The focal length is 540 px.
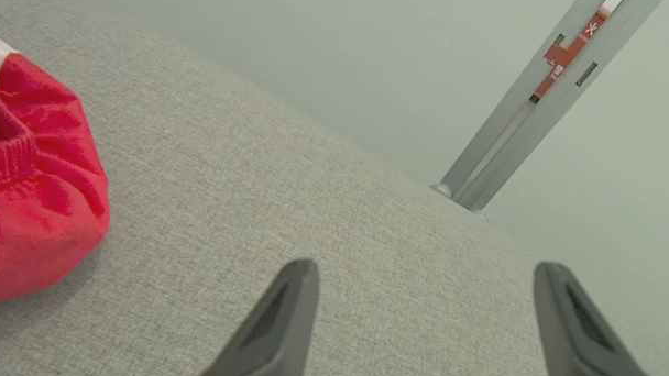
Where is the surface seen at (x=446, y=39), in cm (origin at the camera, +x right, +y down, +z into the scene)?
(14.7, -19.3, 71.1)

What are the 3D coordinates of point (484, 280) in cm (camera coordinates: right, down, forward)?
(11.0, 6.7, 37.9)

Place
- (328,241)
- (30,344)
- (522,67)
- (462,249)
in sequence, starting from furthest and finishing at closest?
(522,67) → (462,249) → (328,241) → (30,344)

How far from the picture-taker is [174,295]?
0.246 metres

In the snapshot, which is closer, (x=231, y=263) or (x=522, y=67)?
(x=231, y=263)

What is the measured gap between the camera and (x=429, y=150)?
789mm

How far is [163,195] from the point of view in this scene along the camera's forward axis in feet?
0.959

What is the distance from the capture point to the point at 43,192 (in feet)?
0.764

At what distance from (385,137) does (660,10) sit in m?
0.390

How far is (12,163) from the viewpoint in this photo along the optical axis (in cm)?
22.3

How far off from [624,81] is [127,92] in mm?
615

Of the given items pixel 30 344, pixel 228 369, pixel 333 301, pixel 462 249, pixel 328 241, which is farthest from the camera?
pixel 462 249

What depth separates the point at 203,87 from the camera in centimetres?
41.0

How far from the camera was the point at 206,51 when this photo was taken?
2.550ft

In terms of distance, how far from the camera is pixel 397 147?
0.793m

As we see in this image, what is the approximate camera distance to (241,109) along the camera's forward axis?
41.1cm

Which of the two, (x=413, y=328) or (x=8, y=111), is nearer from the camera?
(x=8, y=111)

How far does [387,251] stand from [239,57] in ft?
1.646

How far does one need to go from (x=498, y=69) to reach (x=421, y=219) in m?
0.390

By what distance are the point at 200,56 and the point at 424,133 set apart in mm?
398

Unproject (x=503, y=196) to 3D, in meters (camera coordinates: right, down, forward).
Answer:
(0.256, 0.011, 0.796)

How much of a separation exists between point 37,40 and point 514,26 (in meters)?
0.538

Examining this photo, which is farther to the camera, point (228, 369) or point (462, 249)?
point (462, 249)
